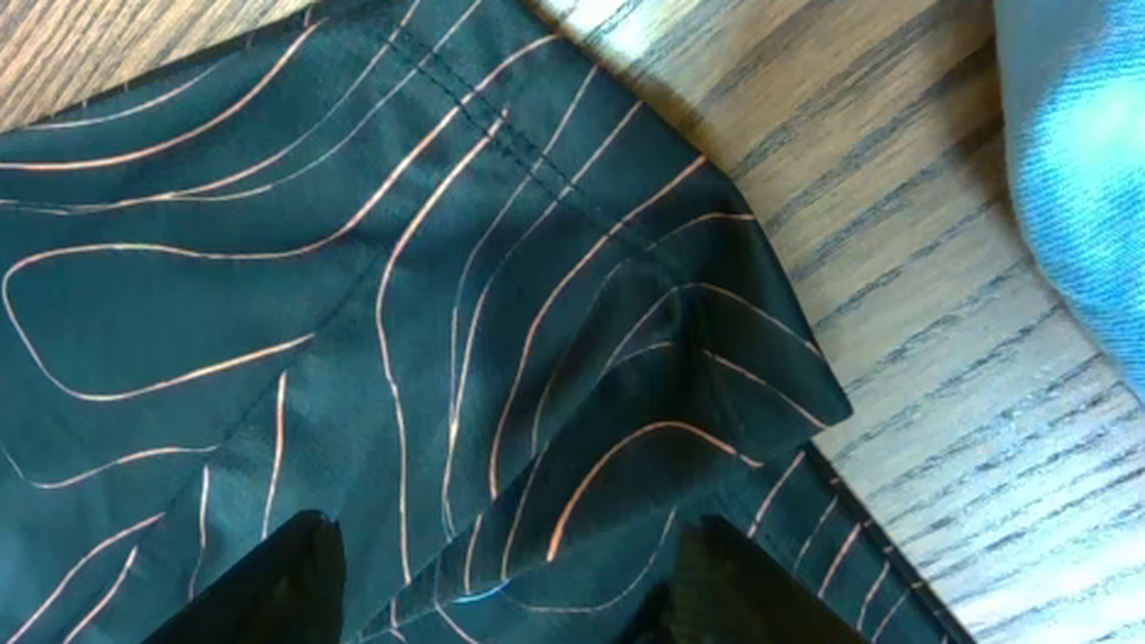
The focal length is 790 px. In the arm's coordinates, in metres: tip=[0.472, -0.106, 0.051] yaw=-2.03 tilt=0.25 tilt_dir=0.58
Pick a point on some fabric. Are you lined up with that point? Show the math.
Fabric: at (352, 279)
Going straight down, the gripper lands at: (567, 381)
Offset right in the image ≈ -0.040 m
Offset up in the image ≈ 0.016 m
Image right, in the arm's axes = (cos(yaw), sin(yaw)) = (cos(-2.03), sin(-2.03)) = (-0.443, -0.896)
Image up, in the arm's axes = (-sin(yaw), cos(yaw)) = (0.896, -0.443)
Move = offset right * image right + offset up * image up = -0.040 * (-0.443, -0.896) + 0.016 * (0.896, -0.443) = (0.032, 0.029) m
New position = tip + move = (0.472, -0.106) + (0.032, 0.029) = (0.504, -0.077) m
Length of the move = sqrt(0.032^2 + 0.029^2) = 0.043 m
Lined up (within 0.02 m)? 0.043 >= 0.02, so no
